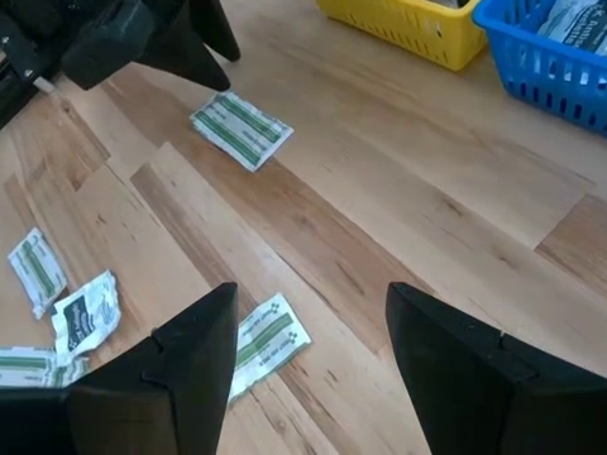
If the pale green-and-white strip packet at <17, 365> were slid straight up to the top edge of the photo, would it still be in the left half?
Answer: yes
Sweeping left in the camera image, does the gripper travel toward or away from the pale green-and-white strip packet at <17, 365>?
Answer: toward
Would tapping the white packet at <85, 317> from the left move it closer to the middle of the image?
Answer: yes
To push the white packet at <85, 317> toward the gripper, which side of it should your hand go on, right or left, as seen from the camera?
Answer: left
